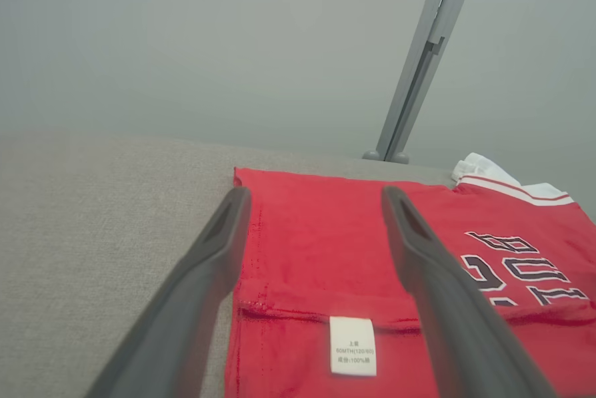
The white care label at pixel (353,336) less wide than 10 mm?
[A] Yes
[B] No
[B] No
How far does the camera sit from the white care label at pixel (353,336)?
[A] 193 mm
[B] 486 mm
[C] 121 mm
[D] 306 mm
[A] 193 mm
